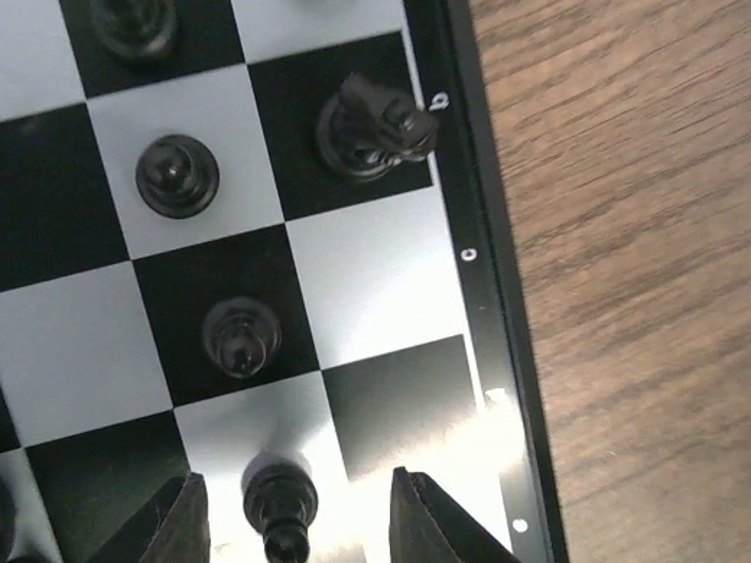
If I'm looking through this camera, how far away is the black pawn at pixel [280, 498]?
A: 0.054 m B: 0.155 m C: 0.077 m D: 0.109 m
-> D: 0.109 m
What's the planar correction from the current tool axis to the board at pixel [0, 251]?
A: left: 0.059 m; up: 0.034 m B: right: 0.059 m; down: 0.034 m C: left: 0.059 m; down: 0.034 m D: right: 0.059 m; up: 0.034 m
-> A: left: 0.059 m; up: 0.034 m
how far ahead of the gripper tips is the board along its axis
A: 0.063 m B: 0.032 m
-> B: 0.032 m
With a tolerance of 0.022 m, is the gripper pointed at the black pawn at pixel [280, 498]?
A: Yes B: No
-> A: Yes
